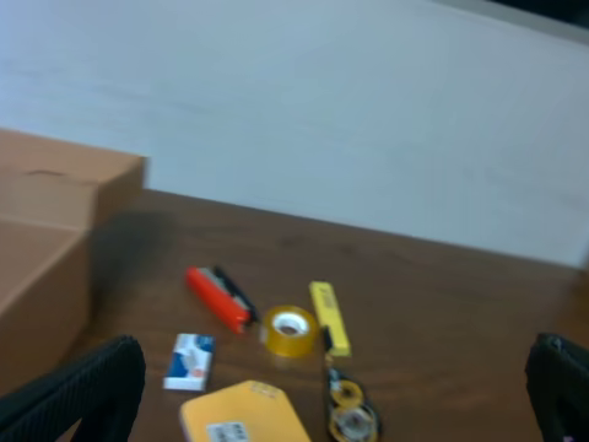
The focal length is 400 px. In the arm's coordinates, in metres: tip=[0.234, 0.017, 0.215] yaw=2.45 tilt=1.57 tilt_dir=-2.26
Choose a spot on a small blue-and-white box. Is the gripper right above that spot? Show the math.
Small blue-and-white box: at (193, 351)
Going straight down, the gripper lands: below the picture
Error right in the picture ≈ -0.086 m
Error up in the picture ≈ 0.198 m
Picture right, in the arm's axes = (cos(yaw), sin(yaw)) = (cos(2.45), sin(2.45)) = (-0.770, 0.638)
Picture up, in the arm's axes = (-sin(yaw), cos(yaw)) = (-0.638, -0.770)
Move = error right · picture right + error up · picture up = -0.086 · (-0.770, 0.638) + 0.198 · (-0.638, -0.770) = (-0.060, -0.207) m
Goal = tip + move = (0.234, 0.017) + (-0.060, -0.207) = (0.174, -0.190) m
Length of the move = √((-0.060)² + (-0.207)²) = 0.216 m
Lined up (within 0.02 m)? 0.216 ≥ 0.02, so no
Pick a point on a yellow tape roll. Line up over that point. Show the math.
Yellow tape roll: at (288, 321)
Going straight down, the gripper lands: below the picture
Error right in the picture ≈ -0.006 m
Error up in the picture ≈ 0.265 m
Picture right, in the arm's axes = (cos(yaw), sin(yaw)) = (cos(2.45), sin(2.45)) = (-0.770, 0.638)
Picture up, in the arm's axes = (-sin(yaw), cos(yaw)) = (-0.638, -0.770)
Move = error right · picture right + error up · picture up = -0.006 · (-0.770, 0.638) + 0.265 · (-0.638, -0.770) = (-0.164, -0.208) m
Goal = tip + move = (0.234, 0.017) + (-0.164, -0.208) = (0.070, -0.191) m
Length of the move = √((-0.164)² + (-0.208)²) = 0.265 m
Lined up before moving (within 0.02 m)? 0.265 ≥ 0.02, so no
